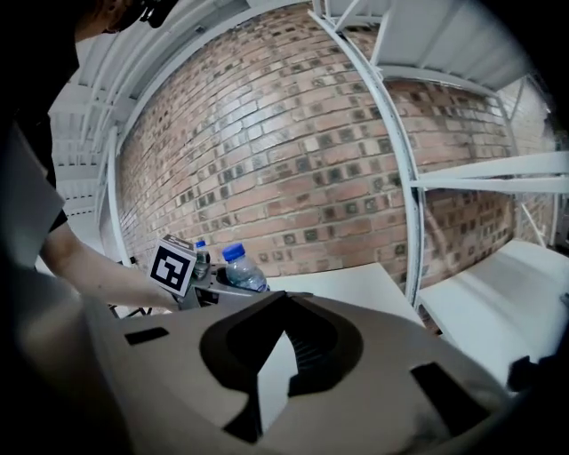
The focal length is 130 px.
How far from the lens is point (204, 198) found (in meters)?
0.58

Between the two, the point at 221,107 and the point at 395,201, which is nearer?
the point at 395,201

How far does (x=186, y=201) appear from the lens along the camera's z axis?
0.62m

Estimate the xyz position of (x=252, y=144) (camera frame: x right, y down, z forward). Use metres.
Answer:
(-0.118, -0.309, 0.467)

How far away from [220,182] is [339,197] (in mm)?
483

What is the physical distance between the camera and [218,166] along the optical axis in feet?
1.73

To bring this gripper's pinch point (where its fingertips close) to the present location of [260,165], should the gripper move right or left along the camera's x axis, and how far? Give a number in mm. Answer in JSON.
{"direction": "left", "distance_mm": 81}

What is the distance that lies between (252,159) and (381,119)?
1.623 feet

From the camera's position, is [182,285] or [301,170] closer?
[182,285]

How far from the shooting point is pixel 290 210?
47.4 centimetres

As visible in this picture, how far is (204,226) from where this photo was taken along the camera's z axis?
604 mm

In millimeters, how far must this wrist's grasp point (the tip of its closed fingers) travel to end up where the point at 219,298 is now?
137

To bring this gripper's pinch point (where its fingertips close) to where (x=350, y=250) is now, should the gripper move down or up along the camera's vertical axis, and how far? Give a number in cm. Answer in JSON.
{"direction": "down", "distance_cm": 3.9}

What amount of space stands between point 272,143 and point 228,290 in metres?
0.48

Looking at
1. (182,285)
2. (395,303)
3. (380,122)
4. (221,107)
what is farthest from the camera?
(221,107)

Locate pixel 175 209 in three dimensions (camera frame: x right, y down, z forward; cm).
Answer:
(-63.0, -8.8, 65.8)

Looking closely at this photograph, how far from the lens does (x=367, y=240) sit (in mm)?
421

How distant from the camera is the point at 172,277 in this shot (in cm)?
15.3

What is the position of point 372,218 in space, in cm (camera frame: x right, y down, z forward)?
(30.1, -2.1, 40.3)

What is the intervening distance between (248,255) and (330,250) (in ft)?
1.10

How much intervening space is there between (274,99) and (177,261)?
23.79 inches

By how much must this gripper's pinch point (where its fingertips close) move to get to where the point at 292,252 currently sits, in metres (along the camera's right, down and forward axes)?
(0.043, 0.055, 0.395)

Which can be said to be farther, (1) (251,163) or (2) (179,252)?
(1) (251,163)

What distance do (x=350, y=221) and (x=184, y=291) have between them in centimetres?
47.1

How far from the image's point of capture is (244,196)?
0.52m

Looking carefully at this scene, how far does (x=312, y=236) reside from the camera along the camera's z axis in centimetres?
47.0

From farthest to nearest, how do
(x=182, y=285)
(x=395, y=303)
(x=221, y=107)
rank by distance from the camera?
1. (x=221, y=107)
2. (x=395, y=303)
3. (x=182, y=285)
